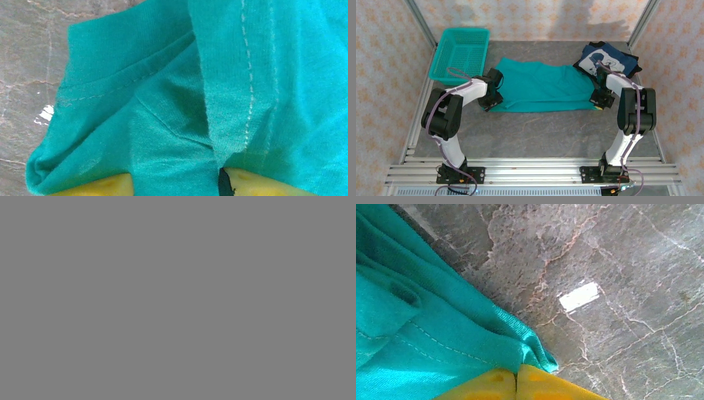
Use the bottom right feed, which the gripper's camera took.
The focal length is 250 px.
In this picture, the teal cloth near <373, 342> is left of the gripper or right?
Left

